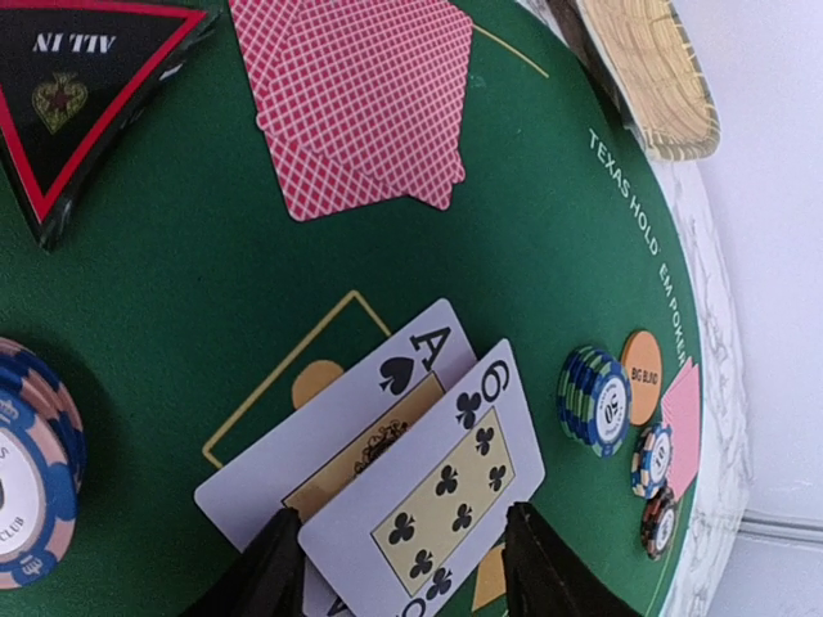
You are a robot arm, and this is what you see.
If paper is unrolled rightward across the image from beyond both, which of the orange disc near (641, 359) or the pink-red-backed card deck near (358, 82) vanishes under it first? the pink-red-backed card deck
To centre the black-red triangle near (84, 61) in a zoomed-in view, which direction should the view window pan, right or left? left
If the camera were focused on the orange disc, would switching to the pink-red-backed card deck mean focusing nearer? yes
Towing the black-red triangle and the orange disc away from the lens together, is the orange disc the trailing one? no
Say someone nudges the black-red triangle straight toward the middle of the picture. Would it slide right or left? right
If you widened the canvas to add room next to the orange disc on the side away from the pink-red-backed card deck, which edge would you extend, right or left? right
